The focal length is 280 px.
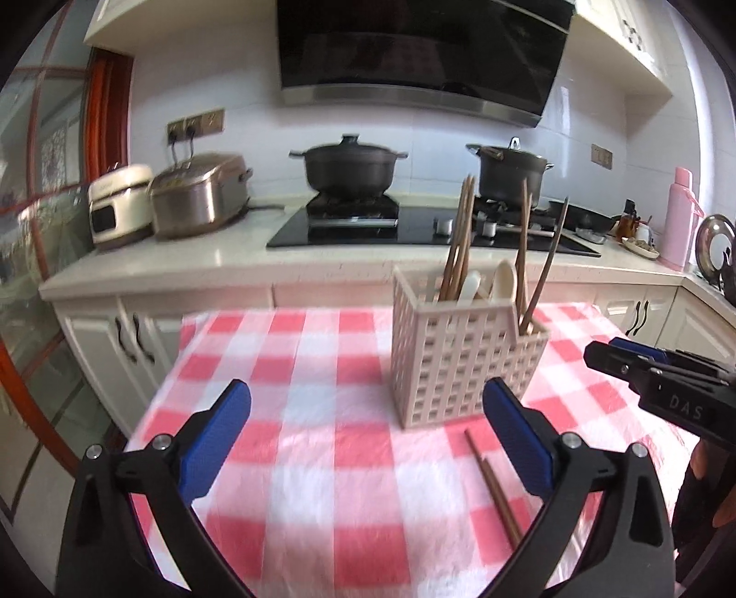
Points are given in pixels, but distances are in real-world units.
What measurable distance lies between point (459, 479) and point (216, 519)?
0.221 meters

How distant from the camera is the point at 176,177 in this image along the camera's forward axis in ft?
1.760

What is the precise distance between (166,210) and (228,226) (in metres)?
0.189

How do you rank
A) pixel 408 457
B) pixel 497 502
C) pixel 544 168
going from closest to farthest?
pixel 497 502 → pixel 408 457 → pixel 544 168

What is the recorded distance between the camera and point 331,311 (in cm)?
48.8

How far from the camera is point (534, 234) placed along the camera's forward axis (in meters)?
0.674

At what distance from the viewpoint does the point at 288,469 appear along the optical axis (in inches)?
8.87

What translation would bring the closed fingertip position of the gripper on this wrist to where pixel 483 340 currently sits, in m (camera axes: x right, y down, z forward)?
(0.097, -0.004, 0.092)

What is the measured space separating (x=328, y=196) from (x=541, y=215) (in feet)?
1.900

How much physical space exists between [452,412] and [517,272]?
163 mm

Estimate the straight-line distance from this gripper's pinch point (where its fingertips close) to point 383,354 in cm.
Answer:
25.8

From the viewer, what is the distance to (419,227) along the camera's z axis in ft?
2.082

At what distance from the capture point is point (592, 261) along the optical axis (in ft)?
1.660

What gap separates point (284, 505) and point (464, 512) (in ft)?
0.504

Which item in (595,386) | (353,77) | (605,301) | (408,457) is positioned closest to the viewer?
(408,457)

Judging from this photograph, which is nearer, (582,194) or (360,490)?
(360,490)

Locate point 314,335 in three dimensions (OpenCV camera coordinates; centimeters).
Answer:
(-7.9, 4.9, 42.4)

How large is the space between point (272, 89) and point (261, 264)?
771 mm

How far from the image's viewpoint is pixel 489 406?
10.7 centimetres

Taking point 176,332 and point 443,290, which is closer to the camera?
point 443,290

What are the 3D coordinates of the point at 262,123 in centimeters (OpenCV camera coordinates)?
(-36.7, -63.1, 80.4)

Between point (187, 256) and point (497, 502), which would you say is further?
point (187, 256)

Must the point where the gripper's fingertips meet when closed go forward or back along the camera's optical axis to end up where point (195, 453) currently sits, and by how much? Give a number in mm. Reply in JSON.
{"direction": "back", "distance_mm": 65}

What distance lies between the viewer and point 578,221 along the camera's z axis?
79.6 cm

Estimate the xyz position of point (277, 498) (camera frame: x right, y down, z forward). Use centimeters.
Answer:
(-7.8, 17.1, 19.6)

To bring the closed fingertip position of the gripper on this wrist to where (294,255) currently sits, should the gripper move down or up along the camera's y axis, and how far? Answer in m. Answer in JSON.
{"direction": "up", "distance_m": 0.113}

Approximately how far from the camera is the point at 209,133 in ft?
2.583
